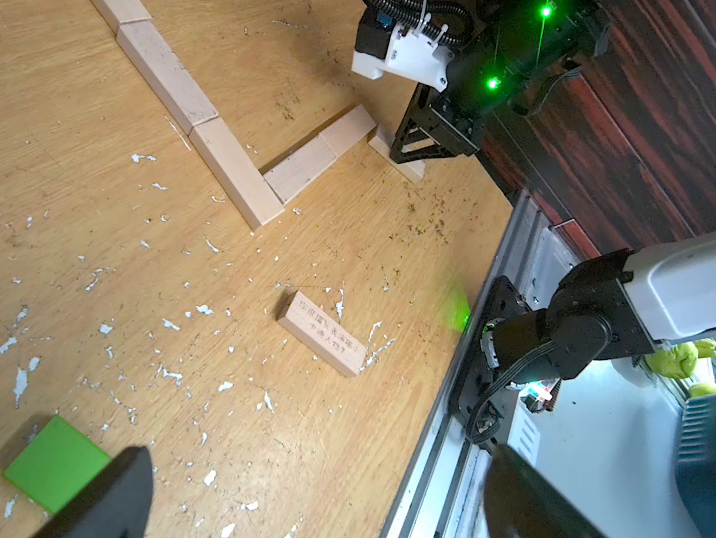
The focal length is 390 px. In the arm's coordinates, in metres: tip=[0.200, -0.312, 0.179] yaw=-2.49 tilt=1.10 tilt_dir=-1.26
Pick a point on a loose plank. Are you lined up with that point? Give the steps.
Loose plank: pixel (321, 334)
Where the gripper would land, going straight down: (140, 479)
Error right in the image: about 0.110 m
Error up in the image: about 0.092 m
Image right, in the arm's axes = (cos(yaw), sin(yaw)) = (cos(-2.49), sin(-2.49)) = (-0.795, -0.606)
Image up, in the arm's axes = (-sin(yaw), cos(yaw)) = (0.606, -0.795)
Move = error right * image right + error up * image up = 0.110 * (-0.795, -0.606) + 0.092 * (0.606, -0.795) = (-0.032, -0.140) m
New position = tip + move = (0.200, -0.312) + (-0.032, -0.140) = (0.168, -0.452) m
Distance to move = sqrt((-0.032)^2 + (-0.140)^2) = 0.144 m
Lined up (within 0.02 m)? 0.144 >= 0.02, so no
